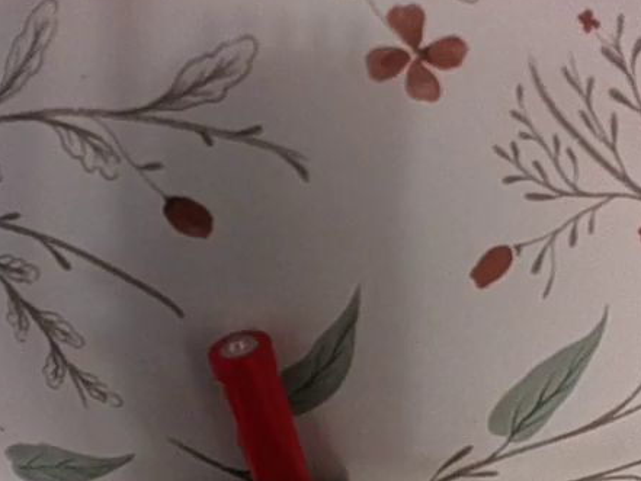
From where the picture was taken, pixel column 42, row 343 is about 3.1 inches away.
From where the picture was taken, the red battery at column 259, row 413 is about 3.1 inches away.
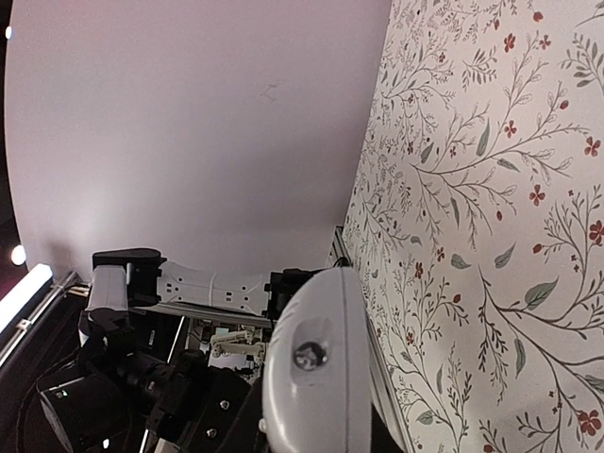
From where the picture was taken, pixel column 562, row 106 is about 6.0 inches away.
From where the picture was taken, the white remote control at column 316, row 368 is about 2.0 inches away.
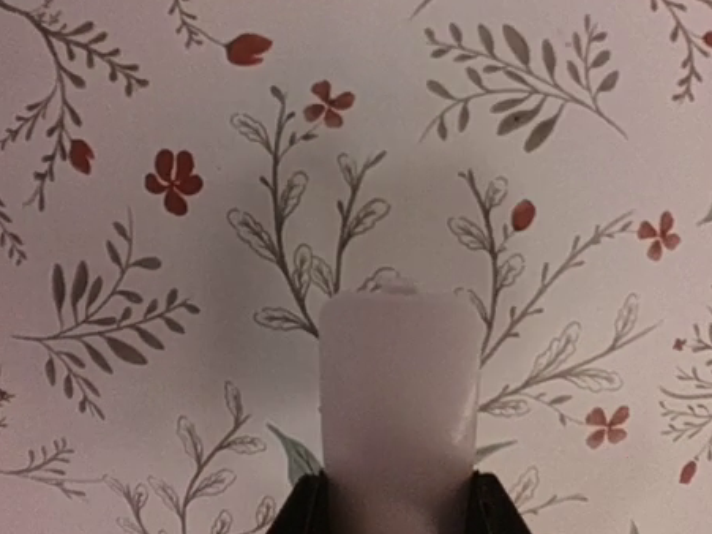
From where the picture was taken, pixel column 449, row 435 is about 3.6 inches away.
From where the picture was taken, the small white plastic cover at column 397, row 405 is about 3.6 inches away.
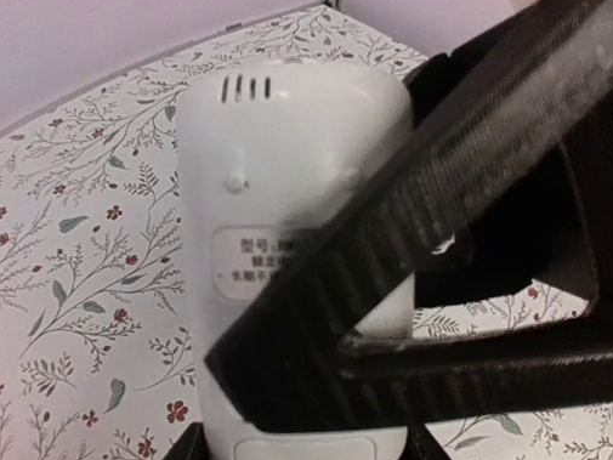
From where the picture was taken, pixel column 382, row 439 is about 2.9 inches away.
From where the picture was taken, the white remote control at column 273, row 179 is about 2.6 inches away.
